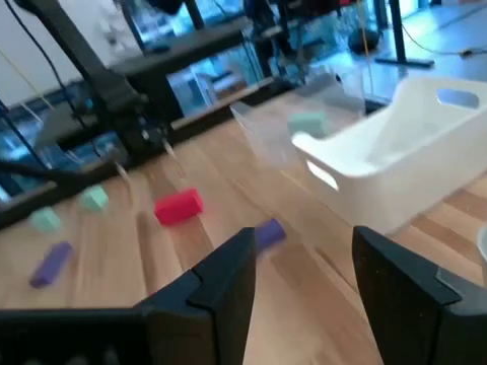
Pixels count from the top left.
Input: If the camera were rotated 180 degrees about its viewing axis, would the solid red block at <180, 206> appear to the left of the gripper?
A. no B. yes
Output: A. no
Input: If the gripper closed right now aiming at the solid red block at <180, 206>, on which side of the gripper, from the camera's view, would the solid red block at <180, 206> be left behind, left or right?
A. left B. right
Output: A. left
